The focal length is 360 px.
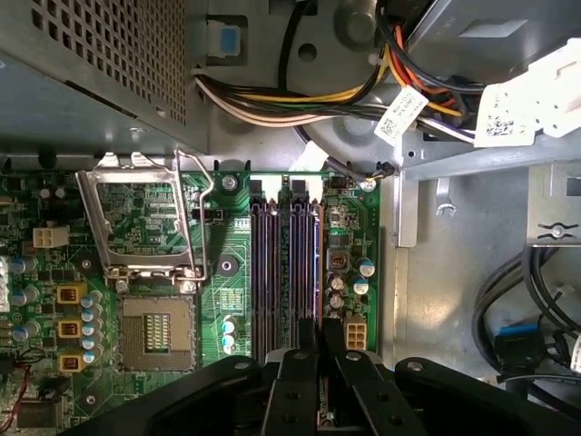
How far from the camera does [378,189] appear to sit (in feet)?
0.619

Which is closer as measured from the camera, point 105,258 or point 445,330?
point 105,258

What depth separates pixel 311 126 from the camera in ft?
0.635

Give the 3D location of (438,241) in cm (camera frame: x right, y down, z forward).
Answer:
(8.5, 1.1, 20.6)

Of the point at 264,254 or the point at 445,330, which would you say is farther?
the point at 445,330

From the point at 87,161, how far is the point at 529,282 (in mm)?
241

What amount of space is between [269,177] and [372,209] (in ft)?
0.188

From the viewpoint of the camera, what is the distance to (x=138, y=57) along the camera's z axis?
0.353 feet

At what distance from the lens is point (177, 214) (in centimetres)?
17.0

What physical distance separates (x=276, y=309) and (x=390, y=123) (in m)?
0.107

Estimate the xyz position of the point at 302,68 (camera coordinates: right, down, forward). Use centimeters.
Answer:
(0.6, -8.2, 19.2)

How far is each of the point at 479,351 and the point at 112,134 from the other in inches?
8.50

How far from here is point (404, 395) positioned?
0.336 ft

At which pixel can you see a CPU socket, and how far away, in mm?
(150, 272), 184 mm

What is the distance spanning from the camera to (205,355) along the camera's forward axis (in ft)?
0.638

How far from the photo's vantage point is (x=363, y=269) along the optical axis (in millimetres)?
182

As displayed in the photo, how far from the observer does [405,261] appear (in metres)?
0.205

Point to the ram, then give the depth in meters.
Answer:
(317, 263), 0.182 meters
